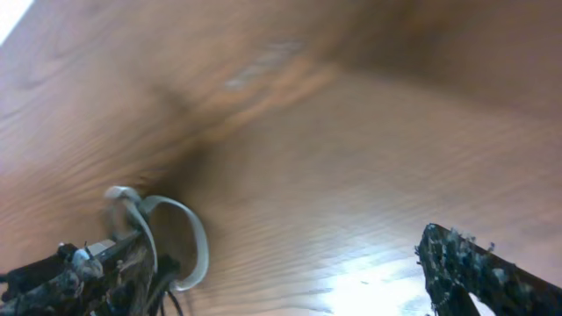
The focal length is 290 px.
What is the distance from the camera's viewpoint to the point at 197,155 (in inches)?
11.65

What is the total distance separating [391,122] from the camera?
213mm

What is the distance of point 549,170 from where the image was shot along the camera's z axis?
174mm

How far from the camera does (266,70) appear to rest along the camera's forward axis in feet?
0.85

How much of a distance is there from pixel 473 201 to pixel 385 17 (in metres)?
0.15

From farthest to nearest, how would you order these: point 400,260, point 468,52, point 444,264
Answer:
point 400,260
point 468,52
point 444,264

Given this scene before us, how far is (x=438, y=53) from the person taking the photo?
19.8 centimetres

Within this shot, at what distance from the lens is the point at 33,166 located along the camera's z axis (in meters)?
0.44

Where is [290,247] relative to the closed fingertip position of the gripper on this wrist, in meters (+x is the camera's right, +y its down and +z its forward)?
(0.011, 0.045, 0.158)

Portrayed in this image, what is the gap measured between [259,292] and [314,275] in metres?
0.06

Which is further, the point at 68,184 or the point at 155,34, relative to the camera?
the point at 68,184

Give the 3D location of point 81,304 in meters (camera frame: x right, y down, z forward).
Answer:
(-0.047, 0.035, 0.066)

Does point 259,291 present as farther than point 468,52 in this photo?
Yes

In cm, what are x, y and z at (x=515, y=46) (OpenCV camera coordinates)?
(15.1, -7.1, 18.0)

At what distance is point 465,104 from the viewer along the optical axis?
192 millimetres

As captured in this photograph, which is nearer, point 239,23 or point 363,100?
point 363,100

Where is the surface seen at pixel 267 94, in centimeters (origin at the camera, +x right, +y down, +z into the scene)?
(-1.0, -5.6, 25.8)

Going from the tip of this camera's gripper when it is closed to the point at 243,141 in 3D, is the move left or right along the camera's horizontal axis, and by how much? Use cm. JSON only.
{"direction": "left", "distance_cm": 3.3}

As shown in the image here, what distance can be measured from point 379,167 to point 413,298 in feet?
0.33

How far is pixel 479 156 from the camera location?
0.622 feet

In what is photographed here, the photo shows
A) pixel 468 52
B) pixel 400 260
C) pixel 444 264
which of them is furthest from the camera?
pixel 400 260

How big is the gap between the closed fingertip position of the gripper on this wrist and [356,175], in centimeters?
14.6

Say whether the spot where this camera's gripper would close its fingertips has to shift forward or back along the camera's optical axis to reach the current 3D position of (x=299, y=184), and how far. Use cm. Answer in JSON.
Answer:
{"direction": "forward", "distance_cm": 15.2}

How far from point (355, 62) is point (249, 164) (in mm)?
127

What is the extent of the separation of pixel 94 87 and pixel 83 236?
203 millimetres

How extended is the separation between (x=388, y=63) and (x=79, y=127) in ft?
1.30

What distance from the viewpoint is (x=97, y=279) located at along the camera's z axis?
0.07 meters
